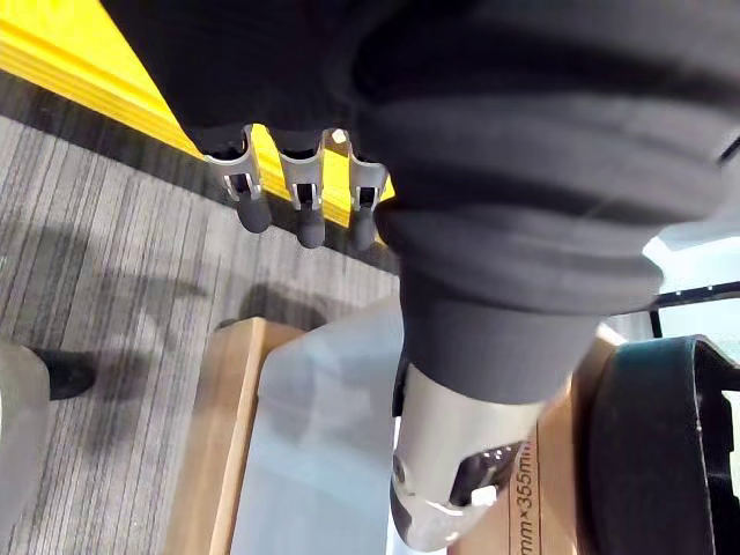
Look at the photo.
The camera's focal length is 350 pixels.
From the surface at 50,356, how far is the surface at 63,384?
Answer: The distance is about 4.0 centimetres.
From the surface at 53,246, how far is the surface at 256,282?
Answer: The distance is about 28.1 centimetres.
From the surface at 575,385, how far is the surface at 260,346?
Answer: The distance is about 43.5 centimetres.
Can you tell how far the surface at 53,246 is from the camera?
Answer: 48.1 centimetres.
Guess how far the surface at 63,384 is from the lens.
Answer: It's about 43.2 centimetres away.
